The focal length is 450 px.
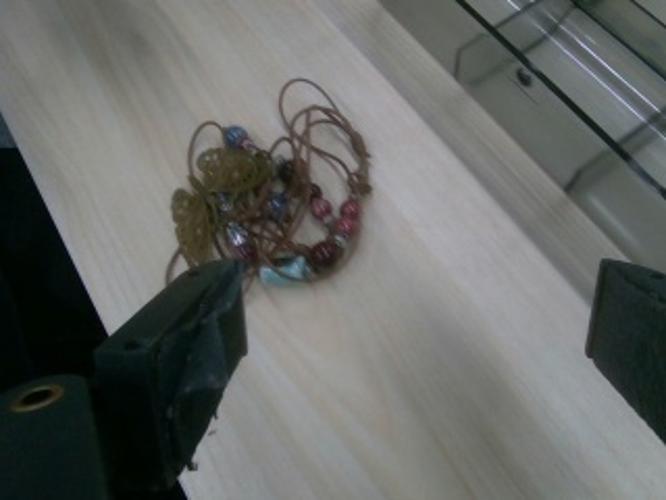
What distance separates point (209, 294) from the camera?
0.272 feet

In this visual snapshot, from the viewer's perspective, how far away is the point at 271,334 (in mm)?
157

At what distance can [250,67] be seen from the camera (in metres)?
0.198

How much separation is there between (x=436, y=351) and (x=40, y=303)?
21.1cm

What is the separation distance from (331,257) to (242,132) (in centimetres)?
6.3

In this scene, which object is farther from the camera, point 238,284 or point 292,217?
point 292,217

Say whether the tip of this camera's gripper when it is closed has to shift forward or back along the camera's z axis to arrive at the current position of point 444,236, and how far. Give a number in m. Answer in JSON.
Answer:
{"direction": "forward", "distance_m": 0.046}

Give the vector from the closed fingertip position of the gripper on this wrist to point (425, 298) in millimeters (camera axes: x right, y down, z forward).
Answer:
(13, 8, 41)

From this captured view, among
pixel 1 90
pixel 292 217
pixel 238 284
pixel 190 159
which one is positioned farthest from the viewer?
pixel 1 90

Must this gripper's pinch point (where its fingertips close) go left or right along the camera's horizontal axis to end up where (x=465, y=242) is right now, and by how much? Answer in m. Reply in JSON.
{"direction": "right", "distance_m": 0.028}

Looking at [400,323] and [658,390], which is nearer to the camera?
[658,390]

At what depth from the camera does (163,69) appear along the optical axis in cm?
20.6

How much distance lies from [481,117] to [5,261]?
253 mm

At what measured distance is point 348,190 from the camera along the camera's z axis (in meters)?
0.170

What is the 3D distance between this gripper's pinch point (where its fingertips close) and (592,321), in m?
0.042

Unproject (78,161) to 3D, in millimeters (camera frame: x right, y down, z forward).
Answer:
(-105, -37, 196)

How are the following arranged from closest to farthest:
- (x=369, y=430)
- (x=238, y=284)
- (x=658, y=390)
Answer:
(x=658, y=390) → (x=238, y=284) → (x=369, y=430)

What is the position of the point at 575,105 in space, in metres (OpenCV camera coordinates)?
(0.091, -0.054, 0.161)

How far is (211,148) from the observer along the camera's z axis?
17.6 centimetres

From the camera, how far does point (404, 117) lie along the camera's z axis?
0.176m

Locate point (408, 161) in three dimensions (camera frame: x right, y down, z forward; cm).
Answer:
(2.9, -3.4, 17.0)

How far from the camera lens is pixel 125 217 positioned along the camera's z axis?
7.22 inches

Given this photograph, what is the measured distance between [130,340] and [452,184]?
12.7 cm

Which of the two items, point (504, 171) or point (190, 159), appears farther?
point (190, 159)

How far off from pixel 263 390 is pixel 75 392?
0.092 m

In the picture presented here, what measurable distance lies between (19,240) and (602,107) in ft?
0.950

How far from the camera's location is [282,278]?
15.7 centimetres
